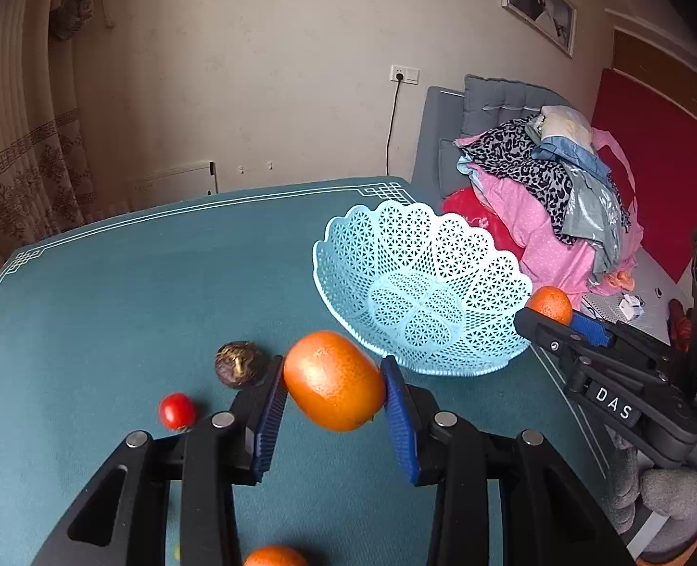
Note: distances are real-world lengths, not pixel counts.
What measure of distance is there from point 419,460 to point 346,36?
1.53m

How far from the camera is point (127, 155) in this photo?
0.94 meters

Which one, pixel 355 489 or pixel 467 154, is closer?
pixel 355 489

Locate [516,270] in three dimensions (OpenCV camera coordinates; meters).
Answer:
(0.181, -0.014, 0.282)

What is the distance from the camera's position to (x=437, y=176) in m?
1.53

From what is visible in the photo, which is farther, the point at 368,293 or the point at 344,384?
the point at 368,293

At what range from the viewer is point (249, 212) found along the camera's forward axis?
0.40 metres

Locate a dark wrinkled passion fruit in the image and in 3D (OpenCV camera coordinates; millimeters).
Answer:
(238,363), at (-82, 61, 206)

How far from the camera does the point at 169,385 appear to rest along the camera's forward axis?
0.664ft

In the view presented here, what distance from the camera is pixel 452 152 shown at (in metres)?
1.41

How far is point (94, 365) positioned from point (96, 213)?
1.26 m

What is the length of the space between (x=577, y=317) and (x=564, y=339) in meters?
0.06

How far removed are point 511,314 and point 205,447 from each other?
0.930ft

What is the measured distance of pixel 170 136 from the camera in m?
1.00

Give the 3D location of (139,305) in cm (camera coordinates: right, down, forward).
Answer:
(-21.8, 2.2, 25.4)

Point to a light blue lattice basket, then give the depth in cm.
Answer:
[474,268], 32.1 cm

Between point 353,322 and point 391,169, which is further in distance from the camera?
point 391,169

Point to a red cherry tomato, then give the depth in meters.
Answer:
(176, 410), 0.171 meters

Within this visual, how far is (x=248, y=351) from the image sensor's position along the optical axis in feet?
0.71

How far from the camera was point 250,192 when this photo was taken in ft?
1.47
